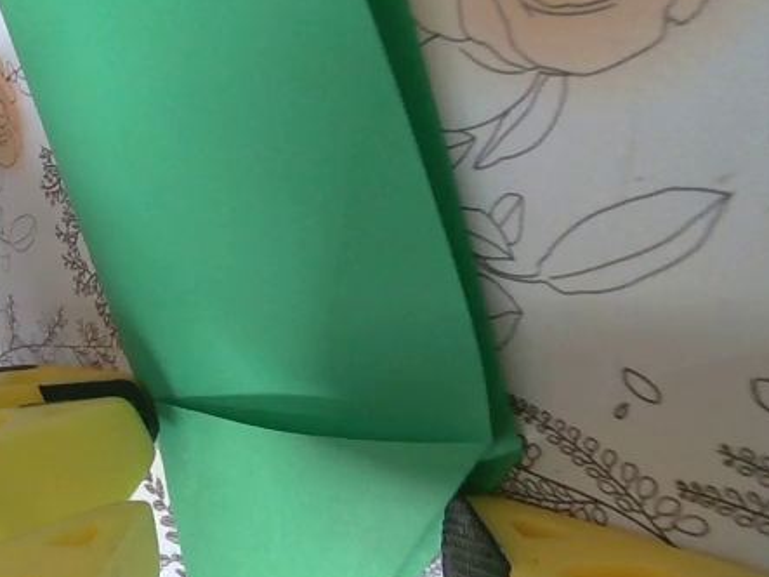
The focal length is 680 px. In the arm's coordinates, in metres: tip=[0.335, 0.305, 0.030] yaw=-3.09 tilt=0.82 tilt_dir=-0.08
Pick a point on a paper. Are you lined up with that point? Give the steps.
Paper: pixel (240, 165)
Going straight down, the gripper lands at: (368, 484)
Gap right in the picture ≈ -0.026 m
Gap up in the picture ≈ 0.045 m
Picture right, in the arm's axes = (cos(yaw), sin(yaw)) = (cos(-3.09), sin(-3.09)) = (-0.999, -0.052)
Picture up, in the arm's axes = (-sin(yaw), cos(yaw)) = (0.052, -0.999)
Move = gap right × picture right + gap up × picture up = -0.026 × (-0.999, -0.052) + 0.045 × (0.052, -0.999) = (0.028, -0.044) m
New position = tip + move = (0.335, 0.305) + (0.028, -0.044) = (0.363, 0.261) m
Length of the move = √(0.028² + (-0.044)²) = 0.052 m
Lined up (within 0.02 m)? 0.052 ≥ 0.02, so no
